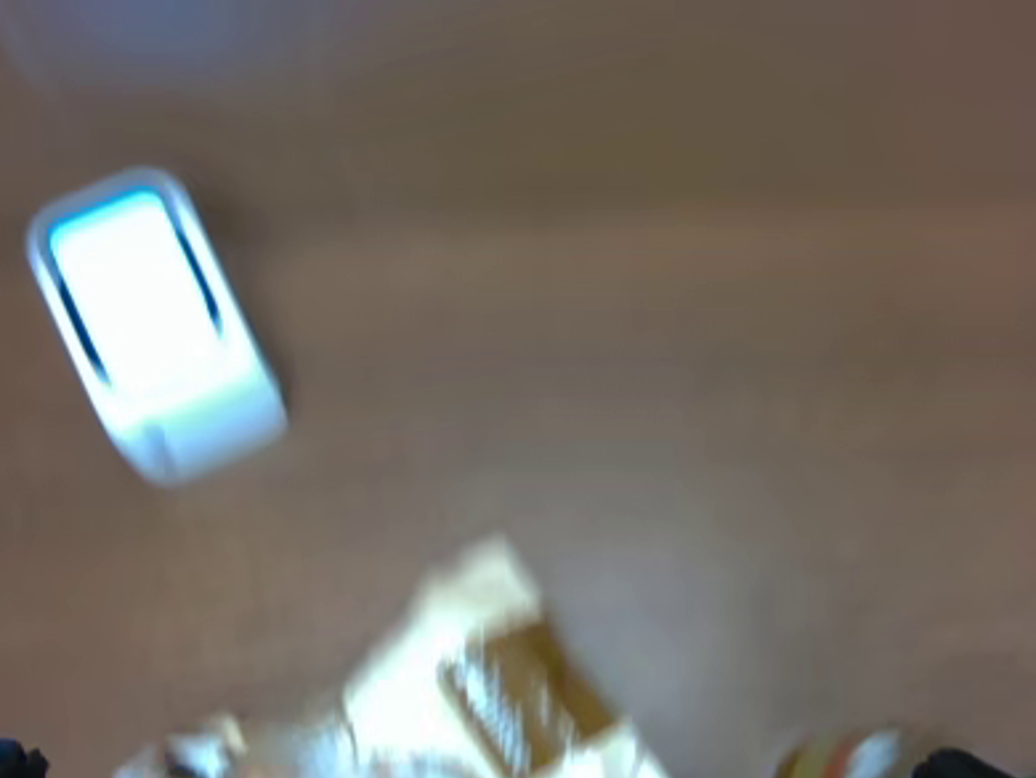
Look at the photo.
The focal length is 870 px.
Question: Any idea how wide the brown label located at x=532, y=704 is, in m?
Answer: 0.053 metres

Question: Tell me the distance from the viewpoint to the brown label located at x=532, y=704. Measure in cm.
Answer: 40.1 centimetres

